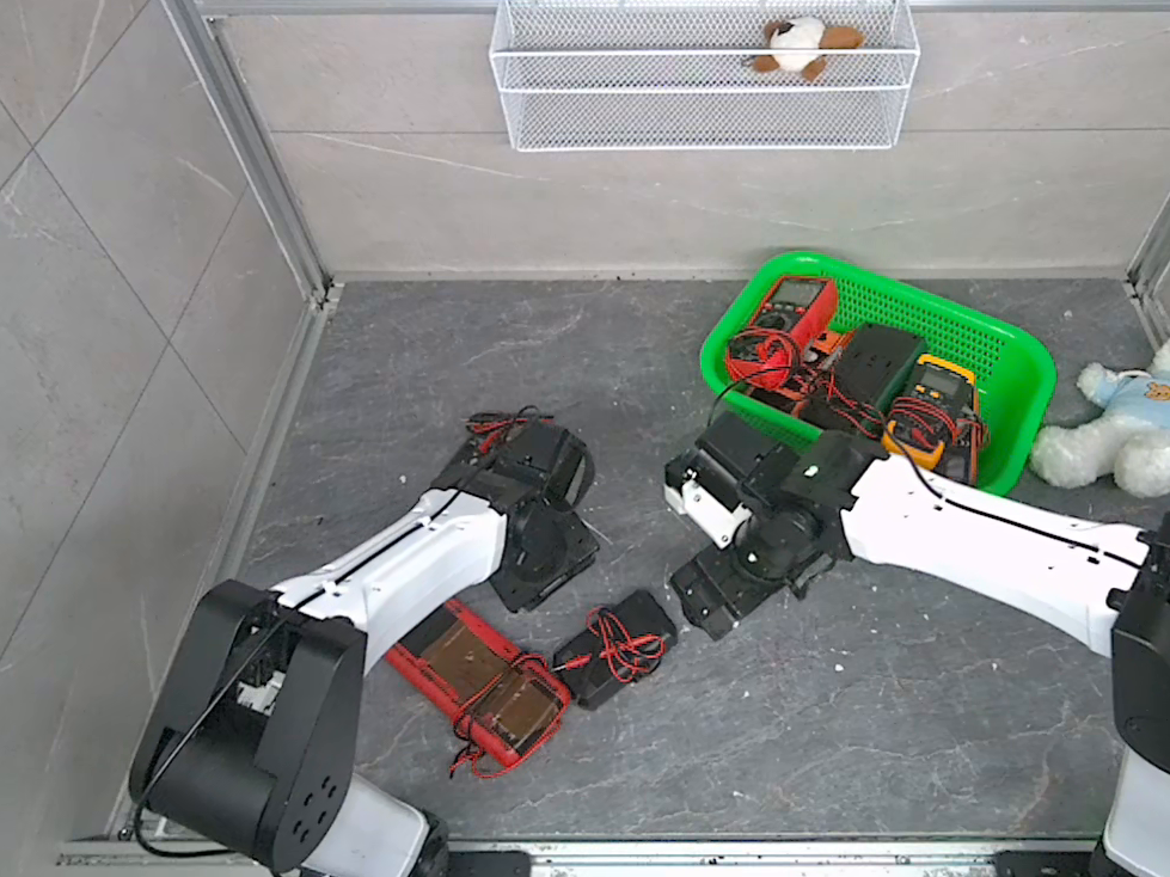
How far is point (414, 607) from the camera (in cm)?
54.5
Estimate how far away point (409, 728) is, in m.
0.847
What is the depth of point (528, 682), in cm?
83.2
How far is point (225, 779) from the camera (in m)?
0.443
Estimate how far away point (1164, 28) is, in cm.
98.4
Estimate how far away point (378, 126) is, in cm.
108.0
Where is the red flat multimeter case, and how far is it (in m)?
(502, 704), 0.818 m
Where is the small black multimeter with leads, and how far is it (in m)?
(619, 642), 0.855 m
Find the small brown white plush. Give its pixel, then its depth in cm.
(792, 44), 88.4 cm
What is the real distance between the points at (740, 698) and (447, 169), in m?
0.730
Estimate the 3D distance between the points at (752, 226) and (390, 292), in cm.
51.1
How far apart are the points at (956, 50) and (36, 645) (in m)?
1.083
